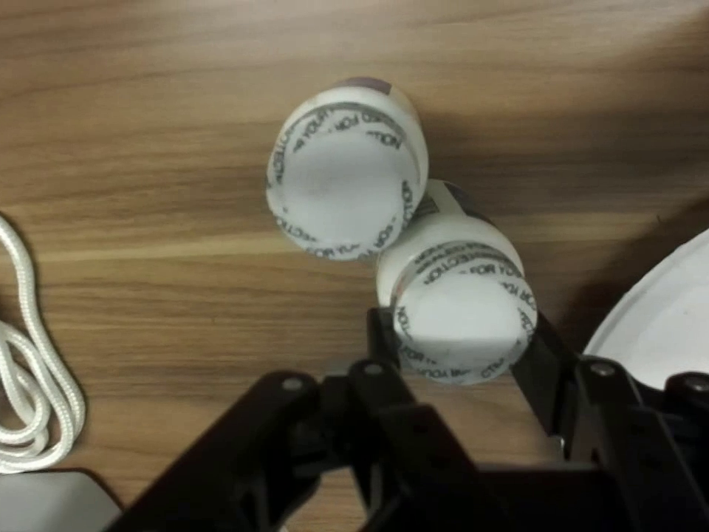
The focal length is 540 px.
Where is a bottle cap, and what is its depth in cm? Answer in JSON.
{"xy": [461, 298], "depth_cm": 14.5}
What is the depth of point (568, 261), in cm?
22.8
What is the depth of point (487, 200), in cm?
22.1
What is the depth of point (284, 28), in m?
0.202
